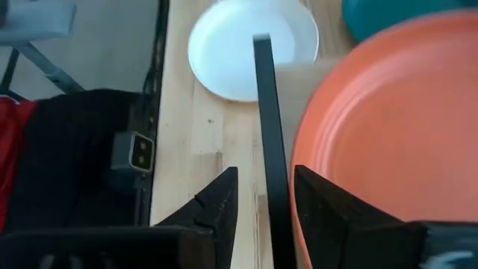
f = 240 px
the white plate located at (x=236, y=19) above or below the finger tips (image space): above
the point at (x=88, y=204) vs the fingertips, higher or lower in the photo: lower
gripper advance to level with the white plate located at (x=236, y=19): 0.333 meters
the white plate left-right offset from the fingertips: left 0.024 meters
